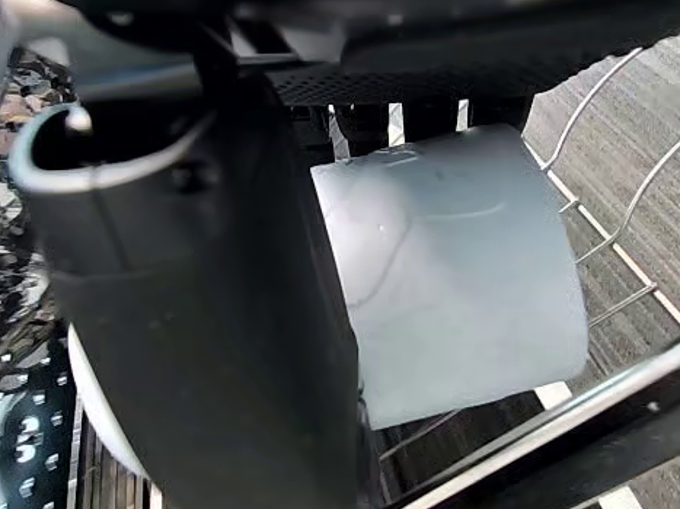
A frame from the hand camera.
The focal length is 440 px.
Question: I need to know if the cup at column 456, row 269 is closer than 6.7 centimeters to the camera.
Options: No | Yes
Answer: No

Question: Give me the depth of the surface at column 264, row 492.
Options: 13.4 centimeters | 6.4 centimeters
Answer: 6.4 centimeters

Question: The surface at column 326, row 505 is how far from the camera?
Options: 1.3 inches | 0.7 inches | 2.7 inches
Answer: 2.7 inches

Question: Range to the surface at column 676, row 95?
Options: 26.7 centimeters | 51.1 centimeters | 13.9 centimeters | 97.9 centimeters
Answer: 51.1 centimeters

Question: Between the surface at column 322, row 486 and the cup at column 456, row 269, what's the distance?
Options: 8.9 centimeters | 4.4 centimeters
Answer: 4.4 centimeters

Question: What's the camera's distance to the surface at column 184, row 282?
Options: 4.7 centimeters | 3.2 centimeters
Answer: 4.7 centimeters

